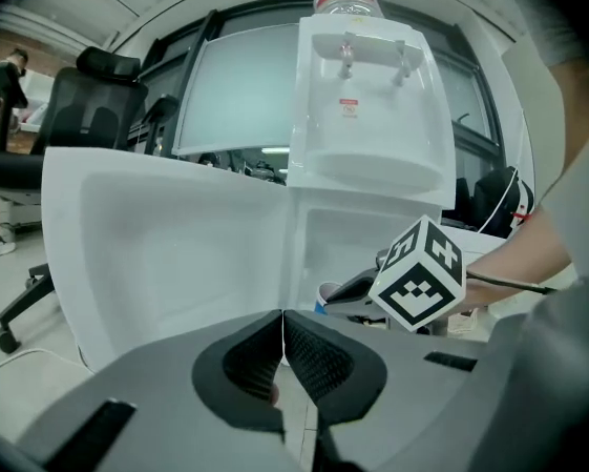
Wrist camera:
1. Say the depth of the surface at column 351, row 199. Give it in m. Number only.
0.264
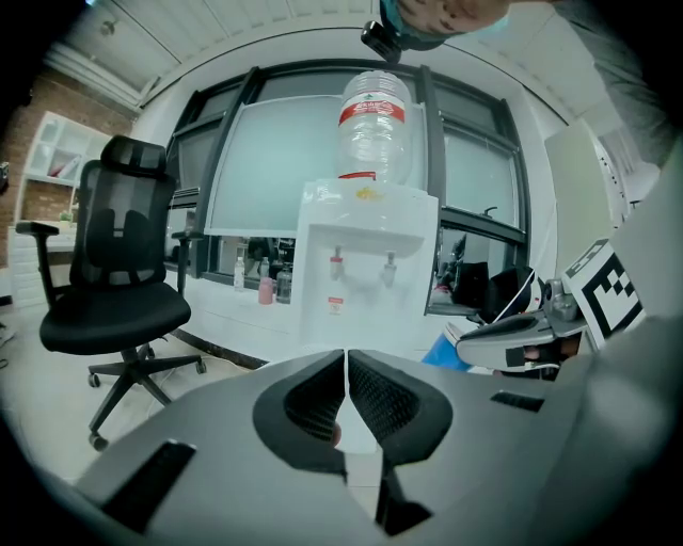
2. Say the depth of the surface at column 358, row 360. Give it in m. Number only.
0.092
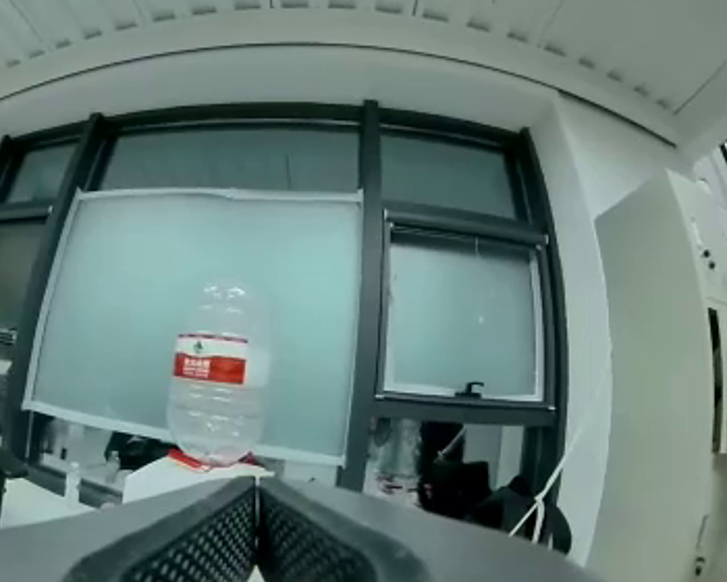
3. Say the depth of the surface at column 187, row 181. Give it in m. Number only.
1.473
